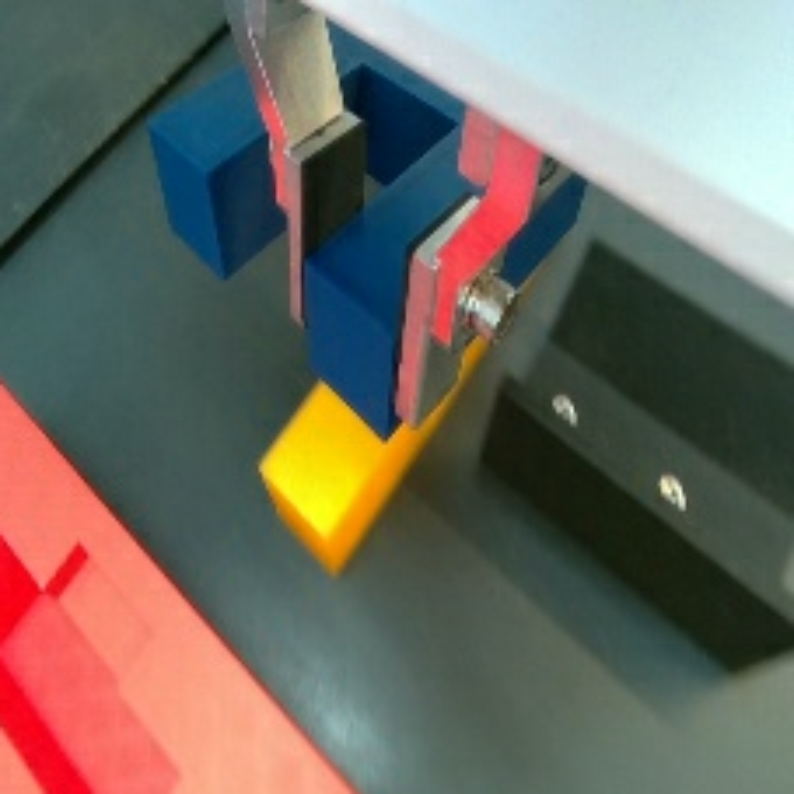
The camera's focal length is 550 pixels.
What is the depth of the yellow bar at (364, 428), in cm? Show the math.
Real span: about 5.1 cm
Edges: (312, 394), (411, 460)
Span in the image = sqrt((411 - 312)^2 + (460 - 394)^2) = 119 px
Depth = focal length * real span / span in the image = 550 * 5.1 / 119 = 23.6 cm
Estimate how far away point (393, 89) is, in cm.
18.1
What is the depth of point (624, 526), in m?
0.21
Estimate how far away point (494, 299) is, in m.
0.11
